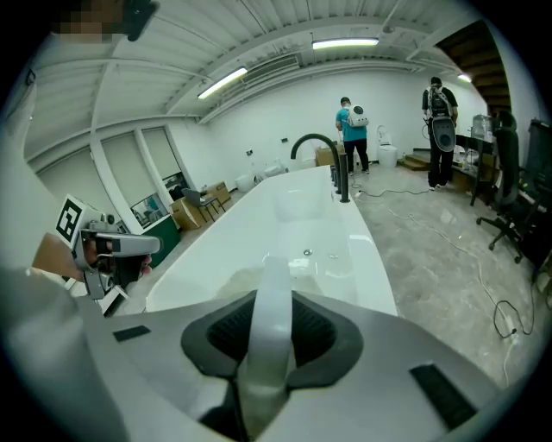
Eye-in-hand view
Is it more than 90 cm from the camera to the teal shirt at <350, 128>?
Yes.
Between pixel <208, 285> and pixel <286, 149>, which is at greater depth?
Pixel <286, 149>.
How far does the camera sit from pixel <214, 224>?
70.9 cm.
Camera distance of pixel <261, 121>?
286.4 cm.
Depth to pixel <354, 249>, please.
29.0 cm.
